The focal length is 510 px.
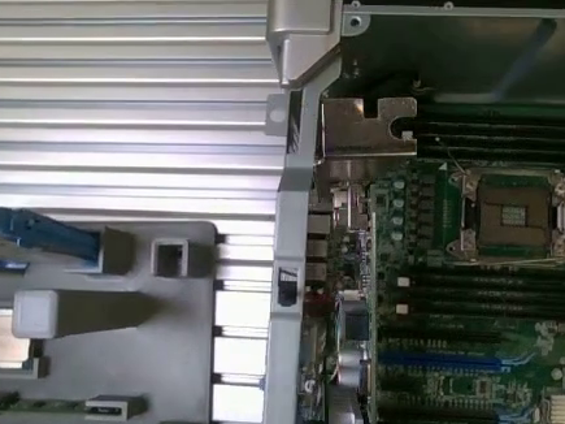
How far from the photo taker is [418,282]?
397 mm

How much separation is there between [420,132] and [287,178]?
18.2 centimetres

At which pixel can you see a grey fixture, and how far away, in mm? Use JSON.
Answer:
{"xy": [94, 357], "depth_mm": 434}

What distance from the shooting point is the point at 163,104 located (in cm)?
47.7

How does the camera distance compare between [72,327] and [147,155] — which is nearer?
[72,327]

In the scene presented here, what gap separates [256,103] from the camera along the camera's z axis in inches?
18.21

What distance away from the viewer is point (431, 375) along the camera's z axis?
38.5 centimetres

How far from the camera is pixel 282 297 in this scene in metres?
0.26

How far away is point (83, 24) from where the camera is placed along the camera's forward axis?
0.50 m

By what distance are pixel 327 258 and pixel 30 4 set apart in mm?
381

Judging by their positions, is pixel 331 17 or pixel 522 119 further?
pixel 522 119

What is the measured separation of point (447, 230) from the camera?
401mm

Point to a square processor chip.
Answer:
[5,341]

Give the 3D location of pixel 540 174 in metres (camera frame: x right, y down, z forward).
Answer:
(0.207, -0.030, 0.399)

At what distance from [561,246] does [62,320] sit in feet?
1.17

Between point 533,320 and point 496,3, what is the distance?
23.7 cm

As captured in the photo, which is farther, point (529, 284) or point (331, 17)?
point (529, 284)

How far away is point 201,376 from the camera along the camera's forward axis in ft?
1.38

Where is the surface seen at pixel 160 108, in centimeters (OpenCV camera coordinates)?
(-11.0, -9.3, 47.6)
